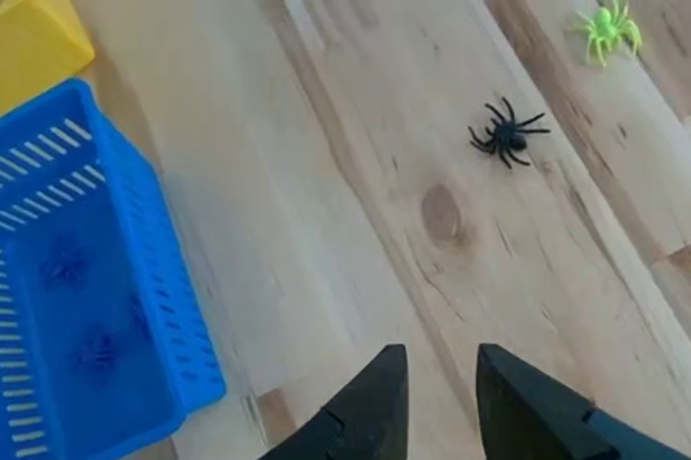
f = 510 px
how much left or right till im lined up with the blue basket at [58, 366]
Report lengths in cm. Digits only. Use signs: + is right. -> -17.9
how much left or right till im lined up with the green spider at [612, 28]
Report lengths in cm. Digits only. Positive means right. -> +8.6
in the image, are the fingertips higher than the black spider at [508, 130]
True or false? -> False.
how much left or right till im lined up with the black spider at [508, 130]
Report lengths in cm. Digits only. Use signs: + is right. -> +3.9
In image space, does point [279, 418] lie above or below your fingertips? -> Below.
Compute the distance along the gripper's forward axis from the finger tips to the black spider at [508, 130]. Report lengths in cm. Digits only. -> 14.1
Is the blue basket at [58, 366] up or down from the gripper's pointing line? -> down
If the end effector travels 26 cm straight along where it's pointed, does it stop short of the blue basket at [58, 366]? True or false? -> False.
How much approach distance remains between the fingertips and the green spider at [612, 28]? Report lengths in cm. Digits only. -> 15.7
